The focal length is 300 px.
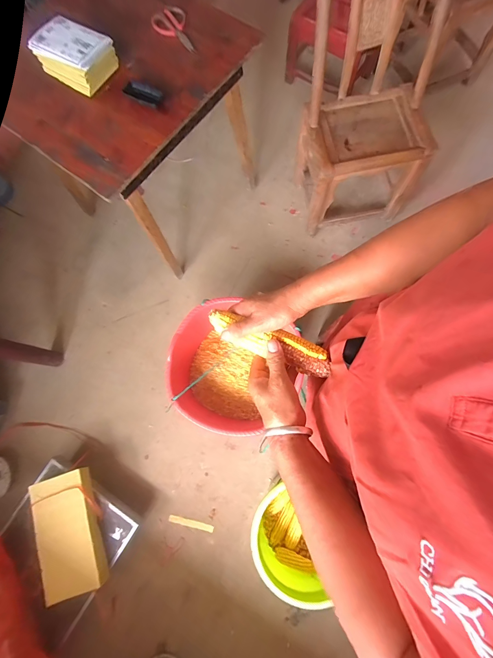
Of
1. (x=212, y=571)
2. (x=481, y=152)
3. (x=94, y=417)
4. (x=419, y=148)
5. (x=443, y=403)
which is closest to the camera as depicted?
(x=443, y=403)

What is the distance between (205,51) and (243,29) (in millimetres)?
133

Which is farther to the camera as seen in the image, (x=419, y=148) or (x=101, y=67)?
(x=419, y=148)

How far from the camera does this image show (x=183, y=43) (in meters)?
0.882

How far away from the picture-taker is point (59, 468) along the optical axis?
1200mm

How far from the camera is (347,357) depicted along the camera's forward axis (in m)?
0.306

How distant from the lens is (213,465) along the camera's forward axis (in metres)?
1.260

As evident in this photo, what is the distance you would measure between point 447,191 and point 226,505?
6.044ft

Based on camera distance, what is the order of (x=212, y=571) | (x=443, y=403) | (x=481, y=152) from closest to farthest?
(x=443, y=403) < (x=212, y=571) < (x=481, y=152)

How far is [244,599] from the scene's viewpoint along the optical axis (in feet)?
3.707

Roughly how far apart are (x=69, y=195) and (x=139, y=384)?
1040 millimetres

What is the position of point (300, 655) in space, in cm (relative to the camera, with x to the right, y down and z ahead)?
(19.1, 114.0, 106.5)

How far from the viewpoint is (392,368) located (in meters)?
0.237

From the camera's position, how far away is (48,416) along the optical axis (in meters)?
1.362

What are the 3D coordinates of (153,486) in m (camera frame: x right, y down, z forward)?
(-0.375, 0.640, 1.256)

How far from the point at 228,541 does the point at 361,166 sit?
1481 millimetres

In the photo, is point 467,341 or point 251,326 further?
point 251,326

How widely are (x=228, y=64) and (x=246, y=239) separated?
69.3 centimetres

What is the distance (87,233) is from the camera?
5.047ft

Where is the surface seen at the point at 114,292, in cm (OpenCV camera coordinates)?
(-61.4, -17.0, 144.1)

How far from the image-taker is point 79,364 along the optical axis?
1385 mm

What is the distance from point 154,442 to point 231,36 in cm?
143.2

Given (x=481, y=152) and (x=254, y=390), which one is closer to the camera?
(x=254, y=390)
